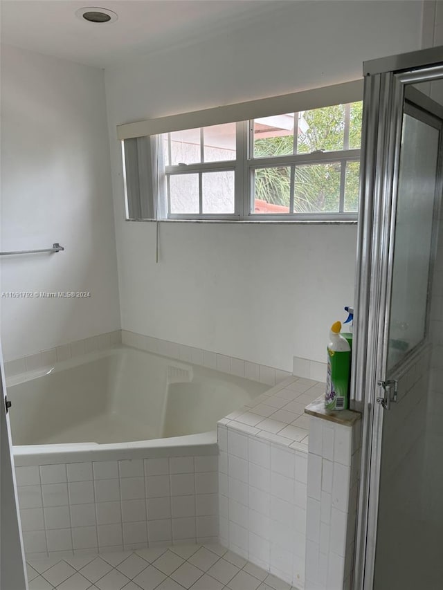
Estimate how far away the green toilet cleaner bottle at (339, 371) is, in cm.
133.6
